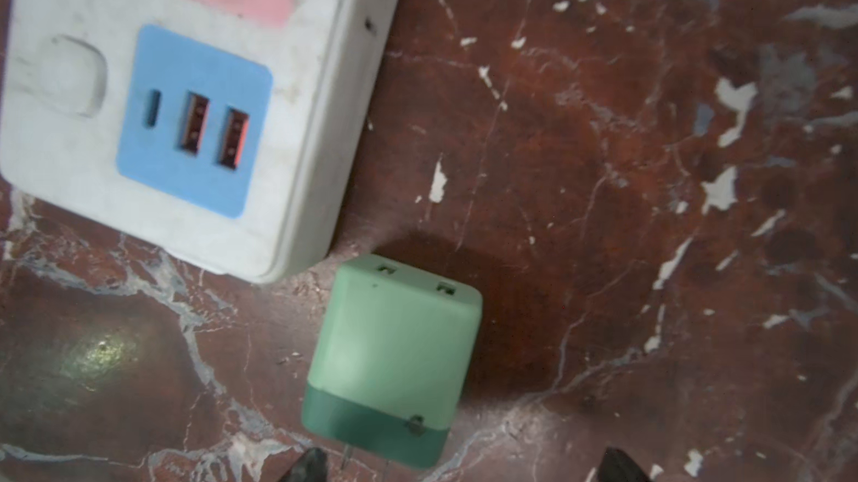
Suppose the camera faces due south. Is the white power strip on the east or west side of the plug?
east
Working leftmost-first in the camera view, which should be grasped before the other, the white power strip or the plug?
the white power strip
